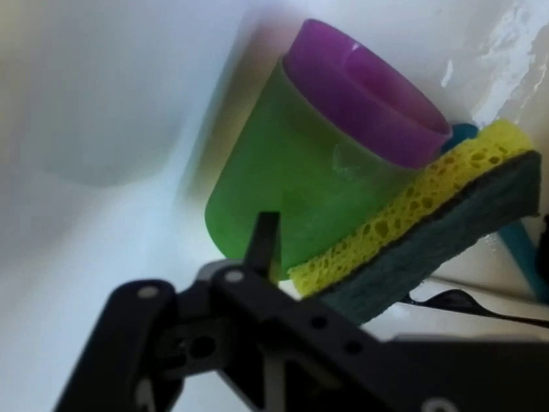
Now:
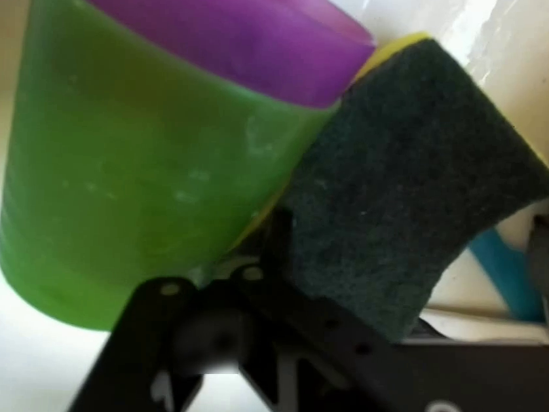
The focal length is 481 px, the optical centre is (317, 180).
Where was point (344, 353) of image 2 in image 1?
on the gripper
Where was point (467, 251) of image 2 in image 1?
[510, 252]
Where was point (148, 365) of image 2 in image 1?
on the gripper
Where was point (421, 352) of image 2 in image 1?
on the gripper
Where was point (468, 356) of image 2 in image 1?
on the gripper
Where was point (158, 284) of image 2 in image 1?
on the gripper
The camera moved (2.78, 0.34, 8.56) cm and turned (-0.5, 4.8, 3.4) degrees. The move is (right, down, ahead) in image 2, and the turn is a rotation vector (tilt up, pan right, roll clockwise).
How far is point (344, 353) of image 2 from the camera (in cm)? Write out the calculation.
Match in image 1: it moves with the camera, so can't triangulate
Depth by eye ≈ 8.3 cm
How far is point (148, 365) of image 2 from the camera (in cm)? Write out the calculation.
Match in image 1: it moves with the camera, so can't triangulate
Depth by eye ≈ 8.6 cm
